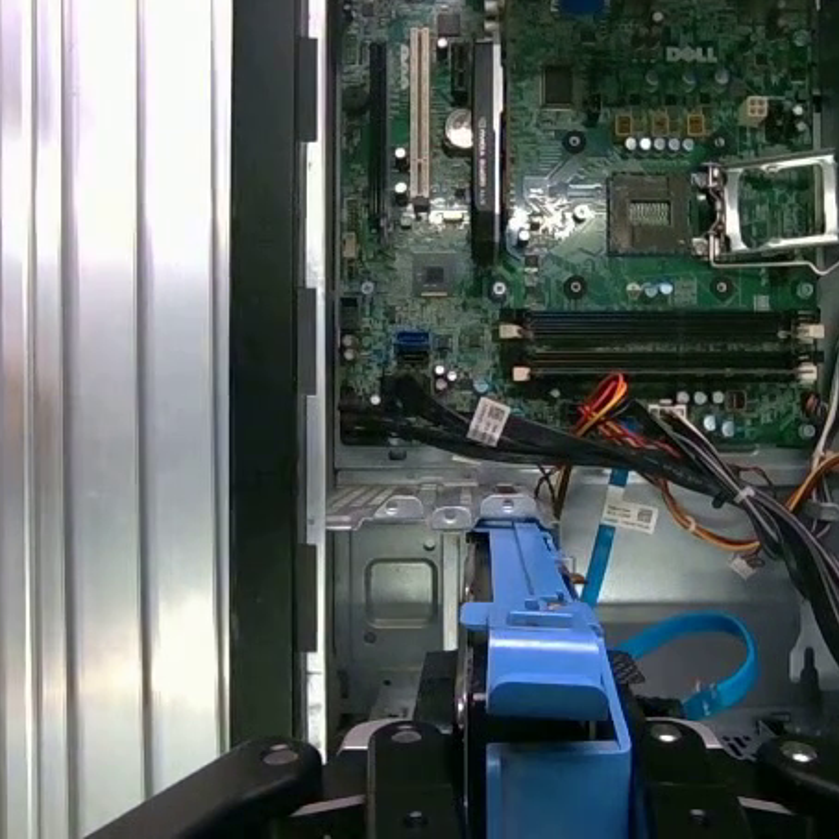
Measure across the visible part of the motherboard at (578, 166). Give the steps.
Real size ≈ 20.7 cm
Opposite edges: (575, 410), (581, 13)
Apparent size = √((581 - 575)² + (410 - 13)²) = 397 px
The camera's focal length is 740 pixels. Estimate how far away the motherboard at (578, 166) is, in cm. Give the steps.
Distance from the camera = focal length · real size / apparent size = 740 · 20.7 / 397 = 38.6 cm
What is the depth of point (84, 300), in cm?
38.7
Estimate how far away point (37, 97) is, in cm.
38.7
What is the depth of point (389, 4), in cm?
37.6
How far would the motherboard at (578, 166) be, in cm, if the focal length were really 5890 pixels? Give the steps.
Distance from the camera = focal length · real size / apparent size = 5890 · 20.7 / 397 = 307.1 cm
